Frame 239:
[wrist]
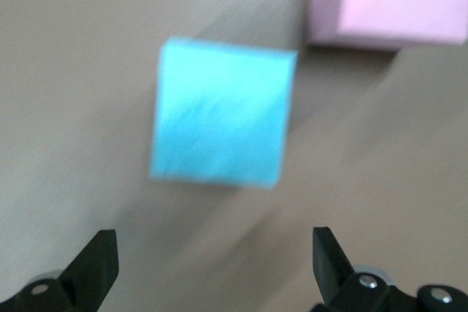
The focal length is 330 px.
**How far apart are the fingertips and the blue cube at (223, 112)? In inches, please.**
That's about 2.5 inches.

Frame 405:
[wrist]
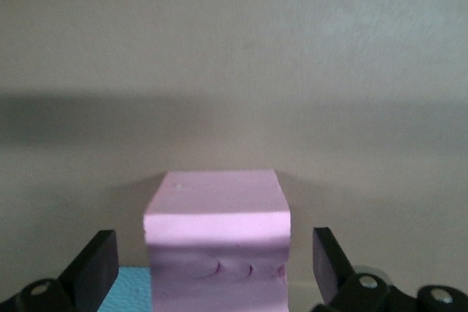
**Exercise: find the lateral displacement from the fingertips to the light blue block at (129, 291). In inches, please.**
2.2 inches to the left, roughly.

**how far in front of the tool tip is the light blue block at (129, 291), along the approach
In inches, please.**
Roughly 1.3 inches.

